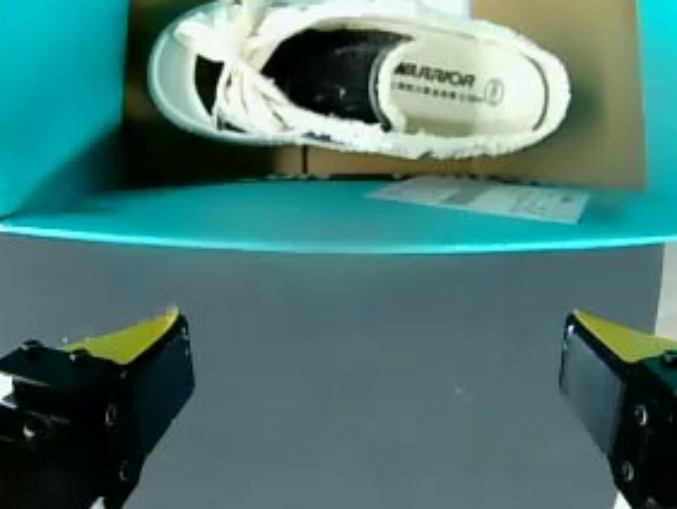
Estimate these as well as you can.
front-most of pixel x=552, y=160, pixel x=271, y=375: Pixel x=552, y=160
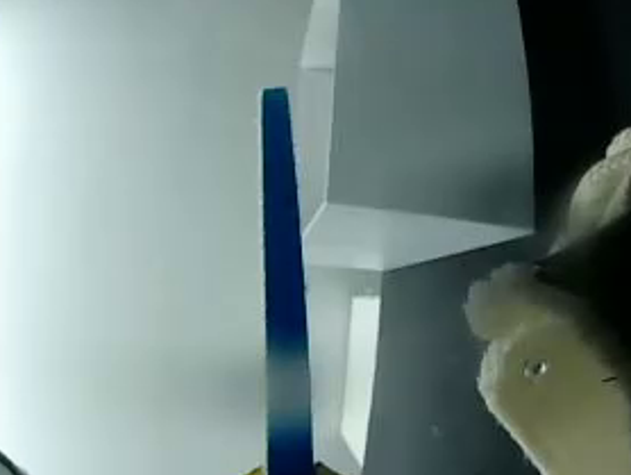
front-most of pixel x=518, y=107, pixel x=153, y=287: Pixel x=518, y=107
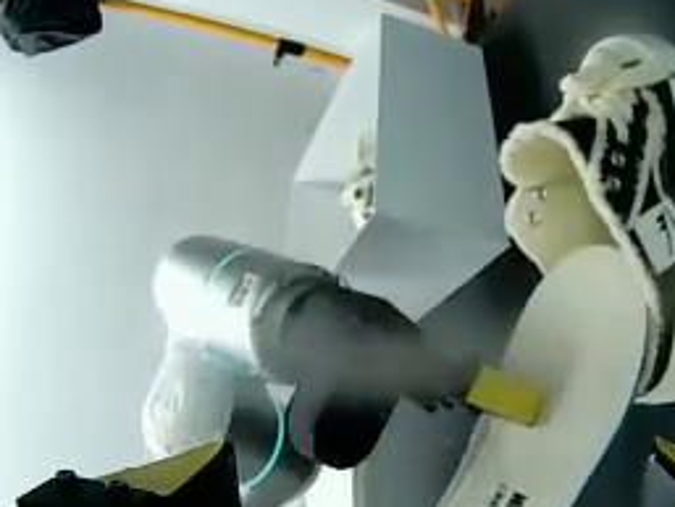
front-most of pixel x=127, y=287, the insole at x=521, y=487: The insole at x=521, y=487
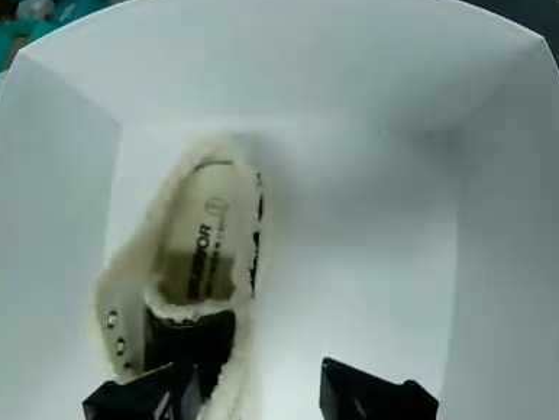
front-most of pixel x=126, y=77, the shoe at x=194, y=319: The shoe at x=194, y=319
